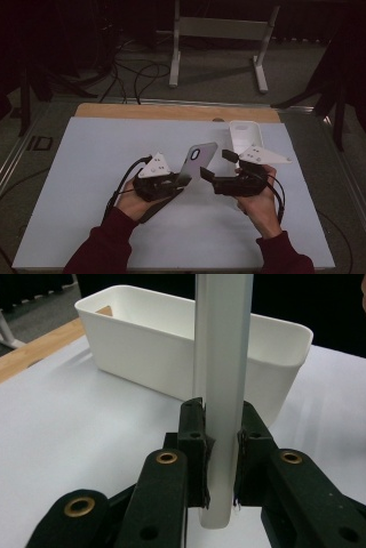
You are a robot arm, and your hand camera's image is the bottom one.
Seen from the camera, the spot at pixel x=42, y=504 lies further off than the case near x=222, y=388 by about 0.154 metres.
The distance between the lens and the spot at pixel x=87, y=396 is 0.331 metres.
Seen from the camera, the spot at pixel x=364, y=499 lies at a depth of 0.231 metres.
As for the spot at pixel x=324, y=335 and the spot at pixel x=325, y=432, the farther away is the spot at pixel x=324, y=335.
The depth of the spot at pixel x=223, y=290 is 0.061 metres.
